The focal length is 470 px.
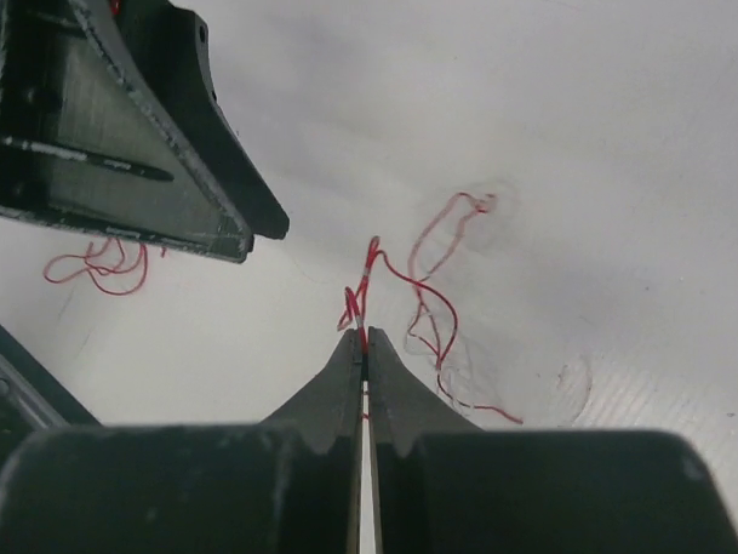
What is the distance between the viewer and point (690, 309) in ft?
0.858

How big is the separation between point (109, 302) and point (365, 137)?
0.866 ft

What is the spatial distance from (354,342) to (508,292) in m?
0.191

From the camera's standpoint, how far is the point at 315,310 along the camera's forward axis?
13.44 inches

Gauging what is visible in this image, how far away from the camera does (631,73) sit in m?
0.290

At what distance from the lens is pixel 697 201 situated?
268 millimetres

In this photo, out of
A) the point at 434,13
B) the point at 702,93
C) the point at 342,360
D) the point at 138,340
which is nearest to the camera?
the point at 342,360

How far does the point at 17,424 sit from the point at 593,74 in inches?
20.96

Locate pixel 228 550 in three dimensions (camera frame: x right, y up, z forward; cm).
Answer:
(-0.9, -1.7, 2.8)

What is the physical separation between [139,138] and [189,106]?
9.2 cm

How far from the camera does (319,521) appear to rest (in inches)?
1.96

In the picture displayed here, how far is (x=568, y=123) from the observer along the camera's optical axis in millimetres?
299

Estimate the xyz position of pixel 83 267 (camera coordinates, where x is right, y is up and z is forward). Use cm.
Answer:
(-26.1, 0.9, 42.8)

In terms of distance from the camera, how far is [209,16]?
418 mm

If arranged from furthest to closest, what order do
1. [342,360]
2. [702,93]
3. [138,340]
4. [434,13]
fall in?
[138,340] → [434,13] → [702,93] → [342,360]

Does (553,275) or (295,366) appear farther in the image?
(295,366)

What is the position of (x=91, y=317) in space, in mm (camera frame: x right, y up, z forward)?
(-246, -36, 416)

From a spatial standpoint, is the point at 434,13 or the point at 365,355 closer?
the point at 365,355

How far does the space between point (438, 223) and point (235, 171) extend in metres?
0.139

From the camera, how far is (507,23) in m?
0.322

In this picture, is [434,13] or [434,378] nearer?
[434,378]

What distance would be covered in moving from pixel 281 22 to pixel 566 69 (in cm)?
22.9

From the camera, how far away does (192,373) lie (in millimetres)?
371
